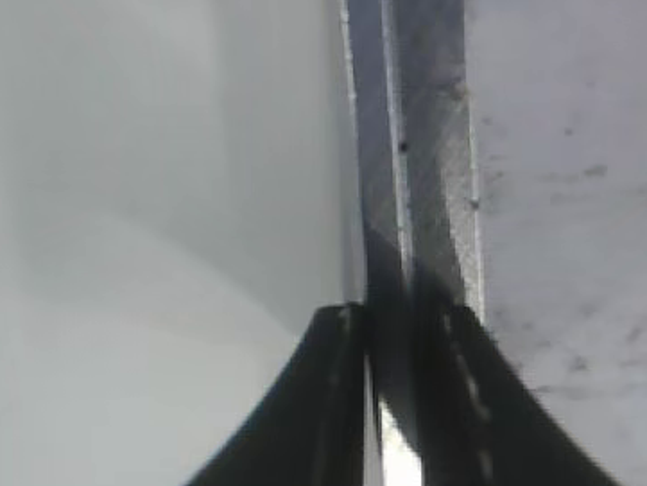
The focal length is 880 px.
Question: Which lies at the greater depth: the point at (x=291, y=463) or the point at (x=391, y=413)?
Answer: the point at (x=391, y=413)

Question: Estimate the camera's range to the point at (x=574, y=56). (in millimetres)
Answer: about 109 mm

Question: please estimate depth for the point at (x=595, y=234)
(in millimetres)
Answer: about 118 mm

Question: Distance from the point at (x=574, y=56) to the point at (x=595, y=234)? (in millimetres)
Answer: about 25 mm

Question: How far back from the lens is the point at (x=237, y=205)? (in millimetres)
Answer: about 119 mm

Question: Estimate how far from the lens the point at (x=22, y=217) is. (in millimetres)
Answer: about 117 mm

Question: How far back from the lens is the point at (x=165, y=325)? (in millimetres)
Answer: about 125 mm

